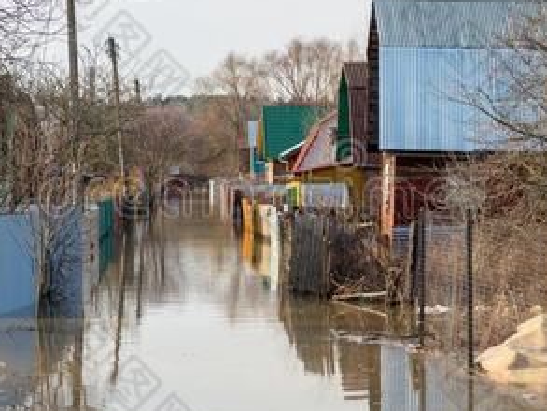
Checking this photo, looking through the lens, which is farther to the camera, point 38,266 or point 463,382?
point 38,266

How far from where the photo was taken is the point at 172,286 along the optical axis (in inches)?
1099

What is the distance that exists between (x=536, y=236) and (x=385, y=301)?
534 centimetres

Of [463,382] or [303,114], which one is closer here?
[463,382]

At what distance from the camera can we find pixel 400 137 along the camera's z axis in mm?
30222

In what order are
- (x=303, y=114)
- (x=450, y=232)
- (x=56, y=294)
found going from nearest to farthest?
(x=450, y=232), (x=56, y=294), (x=303, y=114)

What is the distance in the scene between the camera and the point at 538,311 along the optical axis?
16509 millimetres

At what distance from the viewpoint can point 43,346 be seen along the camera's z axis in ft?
57.9

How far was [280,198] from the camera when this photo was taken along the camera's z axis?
6457 cm

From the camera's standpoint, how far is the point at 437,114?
30545 mm

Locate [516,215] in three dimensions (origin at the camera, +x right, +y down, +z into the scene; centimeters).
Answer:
(411, 17, 2393)

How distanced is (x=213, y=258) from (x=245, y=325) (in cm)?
1774

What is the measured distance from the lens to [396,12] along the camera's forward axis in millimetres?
32229

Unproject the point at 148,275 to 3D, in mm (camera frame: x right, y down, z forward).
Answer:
(-2781, 1556, 31410)

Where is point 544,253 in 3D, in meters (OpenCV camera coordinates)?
(3.45, 0.61, 18.00)

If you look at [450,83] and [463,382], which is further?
[450,83]

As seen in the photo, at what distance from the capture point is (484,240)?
60.9 ft

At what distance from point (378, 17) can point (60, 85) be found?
851 centimetres

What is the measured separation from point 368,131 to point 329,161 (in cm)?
1501

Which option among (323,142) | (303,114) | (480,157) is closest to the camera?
(480,157)

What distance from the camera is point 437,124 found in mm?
30439

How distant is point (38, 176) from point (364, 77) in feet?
54.0

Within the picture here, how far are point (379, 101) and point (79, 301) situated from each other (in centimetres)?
1066
